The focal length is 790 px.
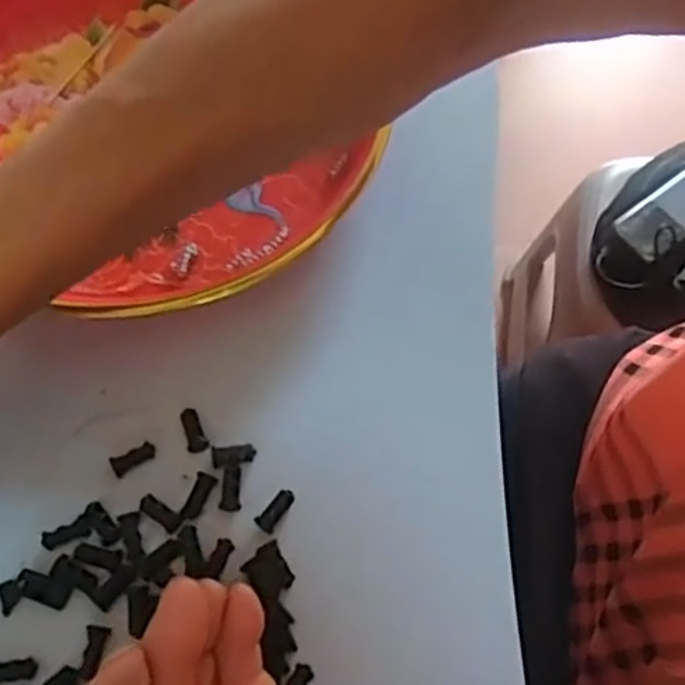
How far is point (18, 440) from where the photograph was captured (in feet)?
0.991

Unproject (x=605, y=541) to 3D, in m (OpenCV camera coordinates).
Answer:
(0.132, 0.100, 0.406)

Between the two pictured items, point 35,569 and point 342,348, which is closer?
point 35,569

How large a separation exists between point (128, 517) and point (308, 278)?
0.114 meters

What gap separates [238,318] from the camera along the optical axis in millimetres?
320

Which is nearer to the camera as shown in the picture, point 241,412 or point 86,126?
point 86,126

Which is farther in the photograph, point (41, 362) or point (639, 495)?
point (639, 495)

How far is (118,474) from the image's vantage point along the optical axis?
0.295 meters

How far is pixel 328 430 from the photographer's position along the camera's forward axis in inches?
12.09

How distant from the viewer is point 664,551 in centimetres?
34.1

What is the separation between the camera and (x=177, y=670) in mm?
229

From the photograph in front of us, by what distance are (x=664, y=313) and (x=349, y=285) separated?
0.513 m

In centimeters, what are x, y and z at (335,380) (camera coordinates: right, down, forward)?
(-0.3, 1.5, 31.4)

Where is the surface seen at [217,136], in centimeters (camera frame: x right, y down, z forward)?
(-3.8, -6.3, 24.0)

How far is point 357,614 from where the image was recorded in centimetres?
28.3

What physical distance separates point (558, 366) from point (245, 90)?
1.075 ft

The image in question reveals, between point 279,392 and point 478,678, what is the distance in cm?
12.3

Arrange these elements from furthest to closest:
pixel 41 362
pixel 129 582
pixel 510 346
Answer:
1. pixel 510 346
2. pixel 41 362
3. pixel 129 582

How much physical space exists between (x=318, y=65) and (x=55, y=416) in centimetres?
16.9

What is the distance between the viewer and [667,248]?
748 mm

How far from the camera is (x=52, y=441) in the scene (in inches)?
11.92

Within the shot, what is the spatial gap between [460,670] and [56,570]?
143 millimetres

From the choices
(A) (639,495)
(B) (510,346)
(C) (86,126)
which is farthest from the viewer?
(B) (510,346)
